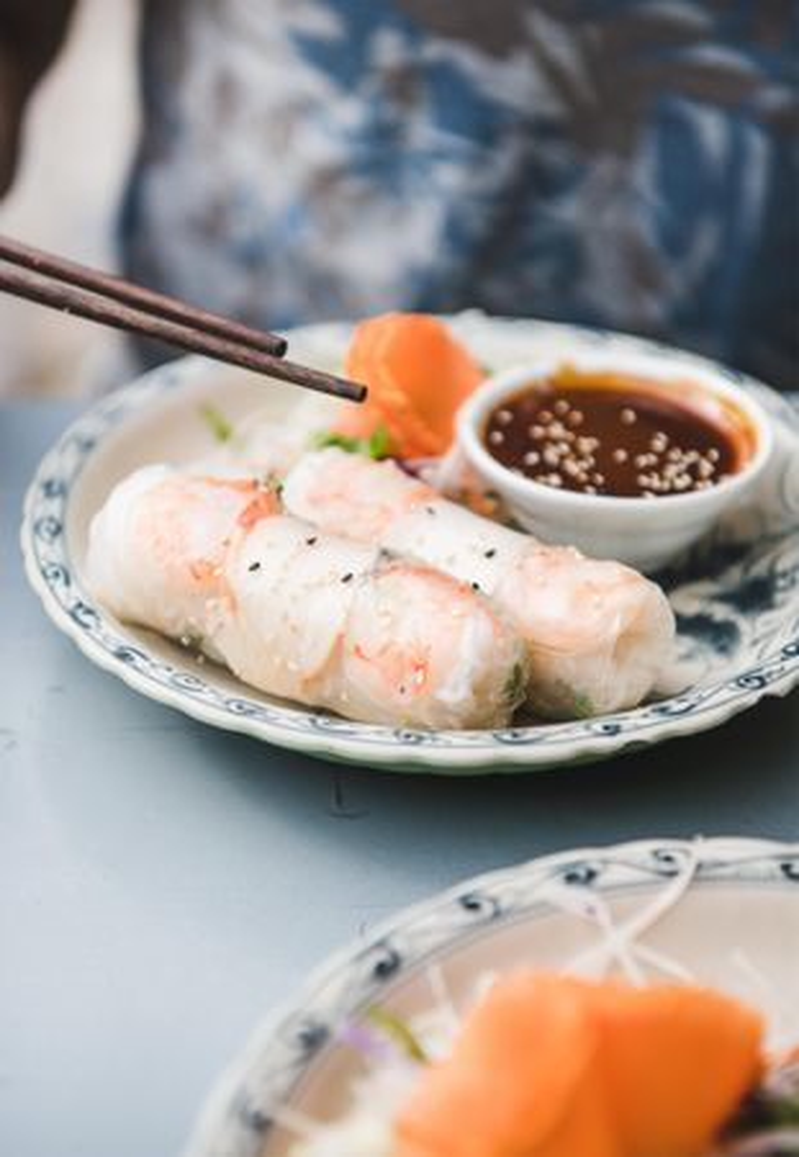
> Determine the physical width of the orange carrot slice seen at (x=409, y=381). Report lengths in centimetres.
~3.7 centimetres
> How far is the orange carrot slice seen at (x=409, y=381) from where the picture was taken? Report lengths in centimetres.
~64.2 centimetres
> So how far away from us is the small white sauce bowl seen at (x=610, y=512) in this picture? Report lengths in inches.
~23.6 inches
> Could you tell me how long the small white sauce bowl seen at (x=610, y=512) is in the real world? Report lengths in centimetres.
~7.3 centimetres
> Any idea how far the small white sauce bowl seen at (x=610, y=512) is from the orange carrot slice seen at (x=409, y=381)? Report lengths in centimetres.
~7.3 centimetres
